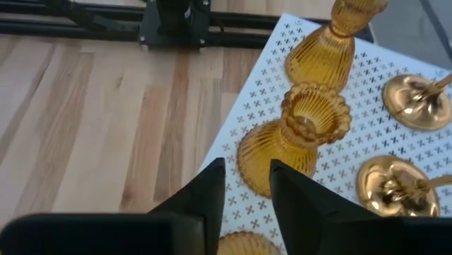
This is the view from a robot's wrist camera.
Question: Relative to the short bell-shaped holder @ <313, 124>, is the camera's pointing error a rightward one?
A: yes
B: no
Answer: B

Question: Using clock directions with 12 straight ahead, is the white perforated stand @ <378, 137> nearer 3 o'clock or 9 o'clock for someone behind the camera facing the same way?
A: 3 o'clock
B: 9 o'clock
Answer: A

